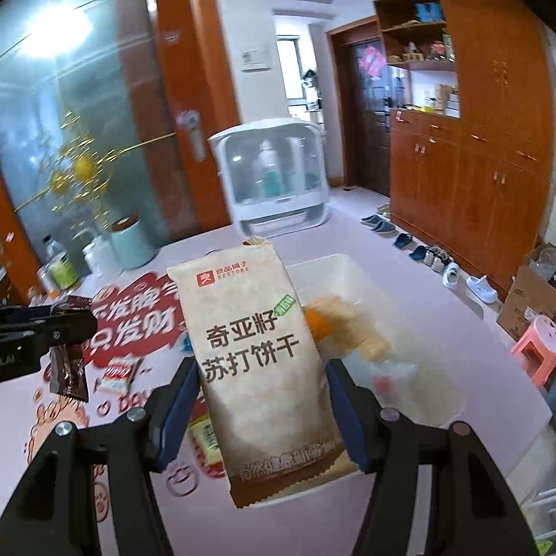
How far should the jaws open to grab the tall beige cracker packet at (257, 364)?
I'd say 5.5 centimeters.
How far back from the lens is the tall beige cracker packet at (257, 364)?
11.3 centimeters, roughly.
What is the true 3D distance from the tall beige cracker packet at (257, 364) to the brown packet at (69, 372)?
It comes to 13.7 centimeters.
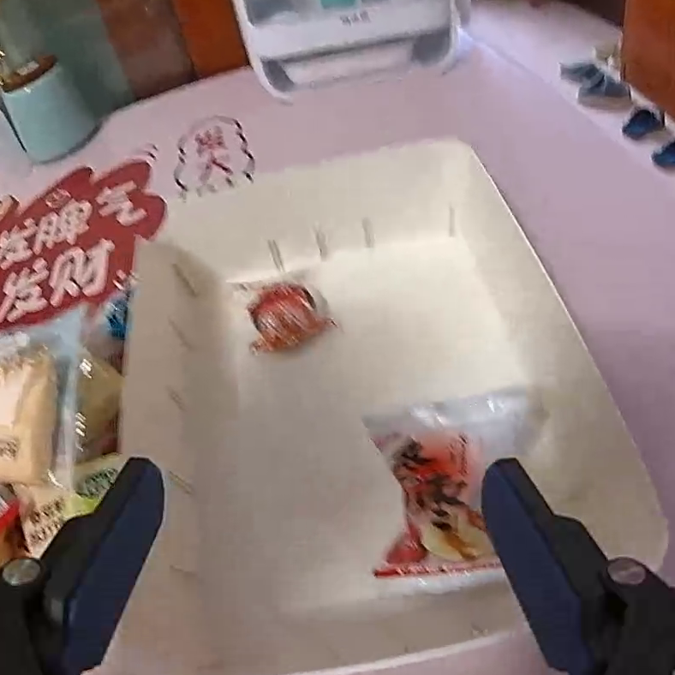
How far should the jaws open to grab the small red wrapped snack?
I'd say 5.3 centimeters.
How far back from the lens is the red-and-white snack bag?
23.7 centimeters, roughly.
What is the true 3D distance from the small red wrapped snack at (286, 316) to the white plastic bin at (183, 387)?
It comes to 8.6 centimeters.
